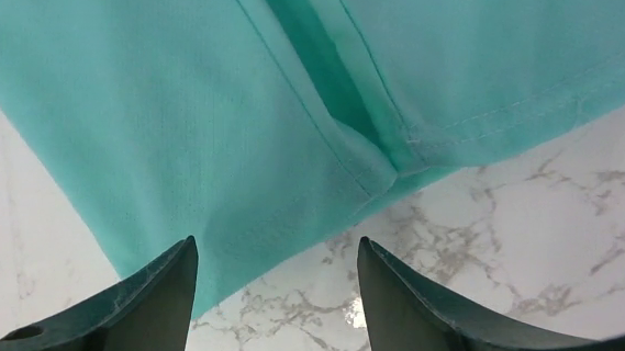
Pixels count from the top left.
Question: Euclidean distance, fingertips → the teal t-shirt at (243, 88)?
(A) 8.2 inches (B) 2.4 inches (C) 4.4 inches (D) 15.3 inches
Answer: B

